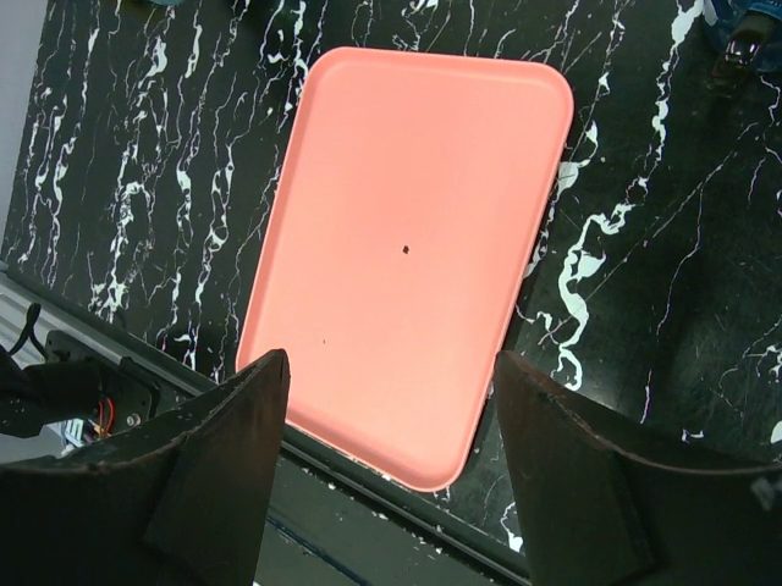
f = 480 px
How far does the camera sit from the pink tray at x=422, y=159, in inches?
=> around 14.1 in
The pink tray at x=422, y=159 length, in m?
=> around 0.310 m
